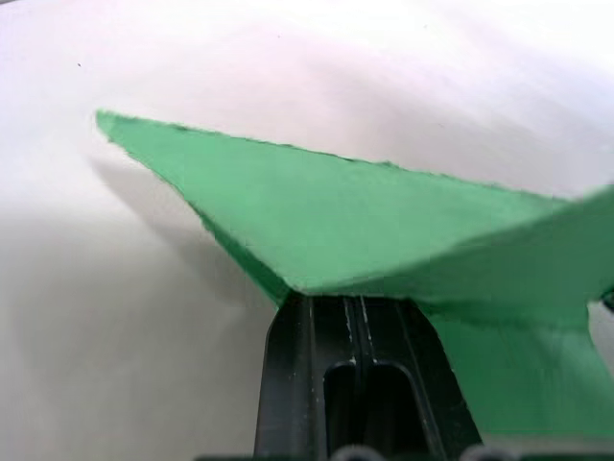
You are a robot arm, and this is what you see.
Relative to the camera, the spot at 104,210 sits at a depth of 11.1 cm.
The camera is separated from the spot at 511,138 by 18.6 cm.
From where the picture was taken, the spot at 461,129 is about 18.0 cm away.
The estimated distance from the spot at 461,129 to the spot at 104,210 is 15.7 cm.
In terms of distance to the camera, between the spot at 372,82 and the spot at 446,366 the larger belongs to the spot at 372,82.
